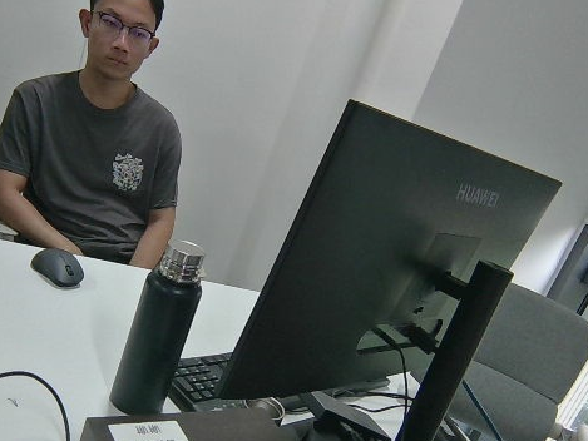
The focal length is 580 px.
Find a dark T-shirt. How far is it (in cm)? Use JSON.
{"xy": [92, 169], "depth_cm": 151.6}
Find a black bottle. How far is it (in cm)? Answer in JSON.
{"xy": [156, 337], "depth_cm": 69.3}
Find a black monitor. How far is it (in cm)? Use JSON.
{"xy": [380, 269], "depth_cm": 62.0}
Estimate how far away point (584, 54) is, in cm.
192.9
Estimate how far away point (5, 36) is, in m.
2.006
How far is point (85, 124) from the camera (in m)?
1.487
